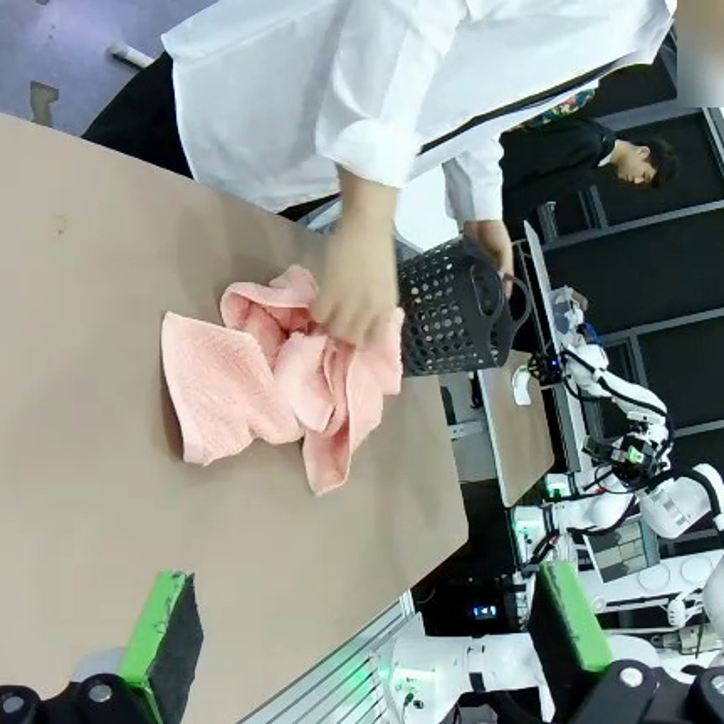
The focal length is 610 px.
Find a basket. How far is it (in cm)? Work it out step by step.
Position in the image: (461, 328)
Opposite edges: (462, 239), (468, 369)
Size in pixels = sqrt((468 - 462)^2 + (369 - 239)^2) = 130 px
True size ≈ 21.6 cm
Distance from the camera = focal length * true size / size in pixels = 610 * 21.6 / 130 = 101.4 cm
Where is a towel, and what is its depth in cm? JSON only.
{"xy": [266, 377], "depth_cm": 67.1}
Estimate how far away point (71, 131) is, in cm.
155.6
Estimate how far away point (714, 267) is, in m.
4.015
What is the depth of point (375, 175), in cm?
58.2
